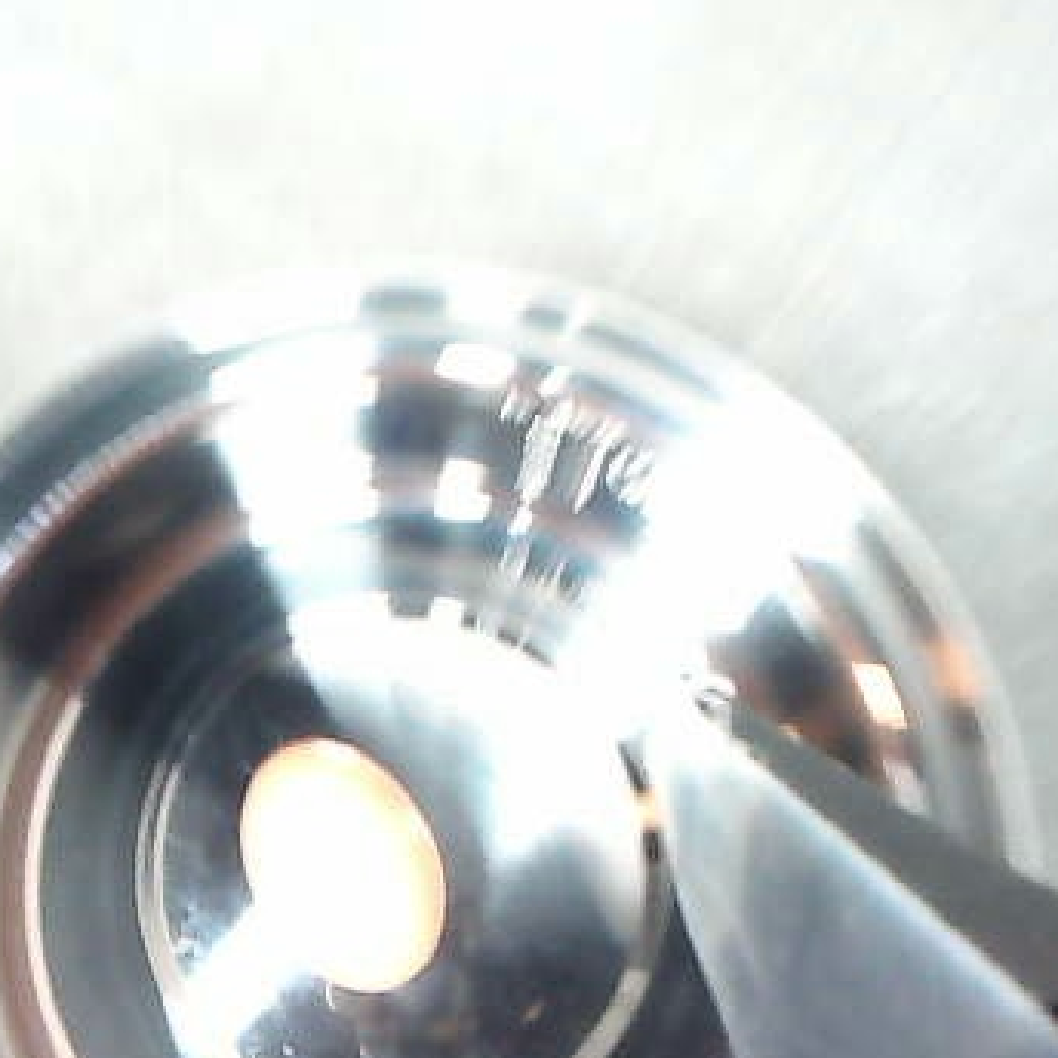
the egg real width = 4.9 cm
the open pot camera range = 36.9 cm
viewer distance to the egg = 36.2 cm
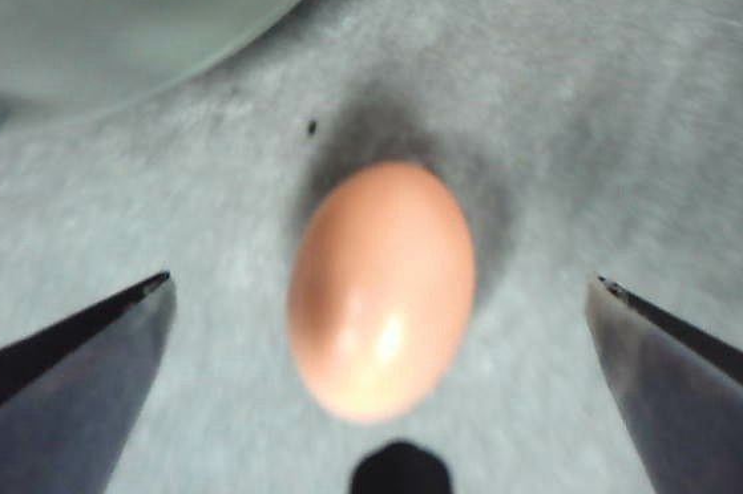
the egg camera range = 12.8 cm
